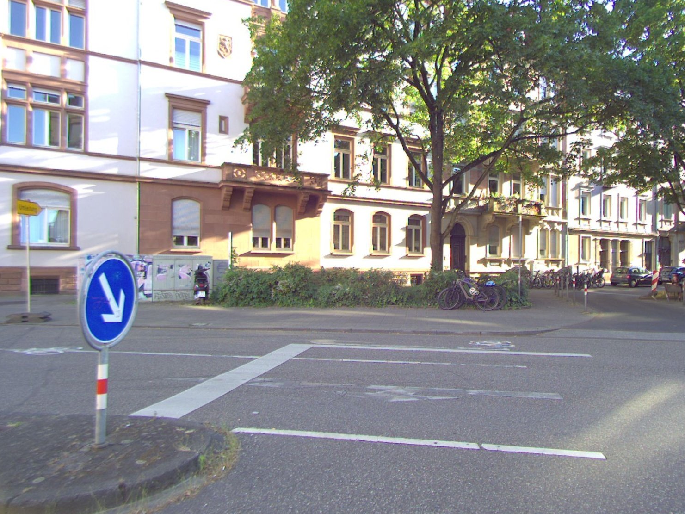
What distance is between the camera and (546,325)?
10585 millimetres

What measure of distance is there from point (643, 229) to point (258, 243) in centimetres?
3330

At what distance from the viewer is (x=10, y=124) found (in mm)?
23481

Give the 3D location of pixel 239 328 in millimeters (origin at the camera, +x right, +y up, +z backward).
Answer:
(-2369, -1594, -10827)

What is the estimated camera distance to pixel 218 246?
22.0 metres

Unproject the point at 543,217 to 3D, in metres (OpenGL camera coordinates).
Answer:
(14.51, 2.75, -31.75)

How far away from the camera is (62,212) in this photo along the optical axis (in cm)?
2017

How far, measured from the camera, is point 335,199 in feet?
81.3

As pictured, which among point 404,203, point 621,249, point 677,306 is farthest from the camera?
point 621,249

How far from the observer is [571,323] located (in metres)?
10.8

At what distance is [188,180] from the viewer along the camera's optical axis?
69.9ft

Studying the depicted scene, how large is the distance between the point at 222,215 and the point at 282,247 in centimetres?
324

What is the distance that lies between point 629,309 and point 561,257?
20.0m

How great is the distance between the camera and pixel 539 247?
32.1 m

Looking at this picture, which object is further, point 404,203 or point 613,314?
point 404,203

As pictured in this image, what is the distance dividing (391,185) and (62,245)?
16.1 m

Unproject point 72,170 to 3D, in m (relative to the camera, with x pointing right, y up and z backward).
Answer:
(-10.89, 3.40, -19.59)

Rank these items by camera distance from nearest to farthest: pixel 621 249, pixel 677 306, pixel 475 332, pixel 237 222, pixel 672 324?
1. pixel 475 332
2. pixel 672 324
3. pixel 677 306
4. pixel 237 222
5. pixel 621 249

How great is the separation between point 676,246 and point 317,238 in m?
35.8

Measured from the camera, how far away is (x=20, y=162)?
62.3ft

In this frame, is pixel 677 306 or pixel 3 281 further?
pixel 3 281

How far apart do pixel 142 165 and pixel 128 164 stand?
1.88 ft

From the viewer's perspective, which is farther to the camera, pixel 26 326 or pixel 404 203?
pixel 404 203
